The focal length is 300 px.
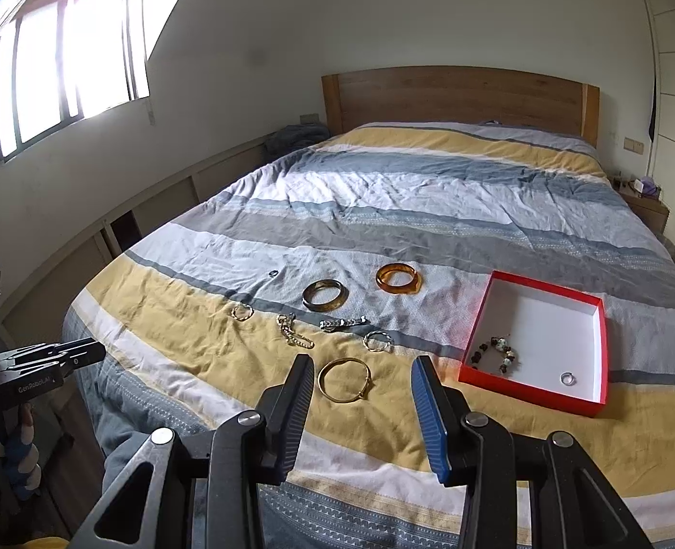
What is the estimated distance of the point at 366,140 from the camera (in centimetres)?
151.3

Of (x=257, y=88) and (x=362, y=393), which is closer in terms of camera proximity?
(x=362, y=393)

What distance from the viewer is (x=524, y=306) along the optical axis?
41.1cm

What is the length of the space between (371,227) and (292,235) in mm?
200

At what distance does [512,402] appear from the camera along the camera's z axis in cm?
28.1

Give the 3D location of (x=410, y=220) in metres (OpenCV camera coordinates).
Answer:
(0.183, -0.137, 0.725)

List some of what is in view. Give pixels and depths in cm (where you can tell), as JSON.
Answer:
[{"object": "silver hoop", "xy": [378, 342]}, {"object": "red box", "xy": [598, 352], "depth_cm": 29.0}, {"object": "gold chain", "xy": [290, 335]}, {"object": "bed", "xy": [453, 190], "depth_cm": 88.8}, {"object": "small silver ring", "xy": [568, 377]}, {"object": "thin gold bangle", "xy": [344, 379]}]

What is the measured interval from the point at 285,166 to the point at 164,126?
2.654 ft

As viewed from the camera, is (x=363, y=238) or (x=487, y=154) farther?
(x=487, y=154)

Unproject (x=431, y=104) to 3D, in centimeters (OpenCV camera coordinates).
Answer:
(56.7, -109.0, 159.1)

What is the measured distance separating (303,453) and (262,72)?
92.08 inches

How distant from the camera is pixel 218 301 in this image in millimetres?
550

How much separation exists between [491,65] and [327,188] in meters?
1.396

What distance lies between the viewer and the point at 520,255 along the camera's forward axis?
20.87 inches

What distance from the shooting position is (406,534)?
0.194 meters

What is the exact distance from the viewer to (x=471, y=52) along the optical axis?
51.12 inches

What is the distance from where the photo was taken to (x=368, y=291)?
517 millimetres

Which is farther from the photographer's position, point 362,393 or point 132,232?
point 132,232
